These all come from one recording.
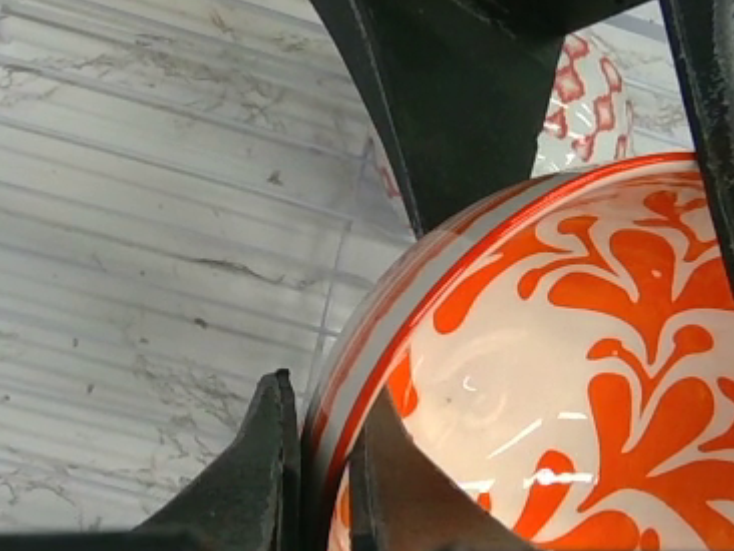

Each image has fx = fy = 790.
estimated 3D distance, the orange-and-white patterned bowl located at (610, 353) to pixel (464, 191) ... 1.9 inches.
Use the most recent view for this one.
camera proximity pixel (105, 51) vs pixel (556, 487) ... Pixel (556, 487).
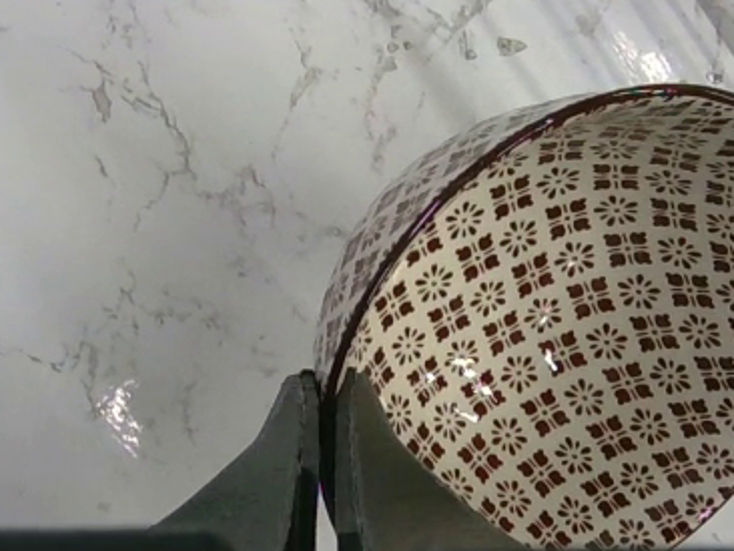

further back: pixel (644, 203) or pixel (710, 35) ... Pixel (710, 35).
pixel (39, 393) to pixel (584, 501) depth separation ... 2.2 inches.
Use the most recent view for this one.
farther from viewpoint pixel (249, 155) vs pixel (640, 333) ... Pixel (249, 155).
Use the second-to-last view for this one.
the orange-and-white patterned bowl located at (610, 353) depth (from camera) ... 6.7 inches.
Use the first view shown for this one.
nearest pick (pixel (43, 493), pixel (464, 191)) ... Pixel (464, 191).
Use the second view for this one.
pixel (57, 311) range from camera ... 9.6 inches.
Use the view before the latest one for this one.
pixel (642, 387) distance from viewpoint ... 6.7 inches.
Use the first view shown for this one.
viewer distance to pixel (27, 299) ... 14.4 inches.
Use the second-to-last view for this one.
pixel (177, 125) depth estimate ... 15.9 inches.
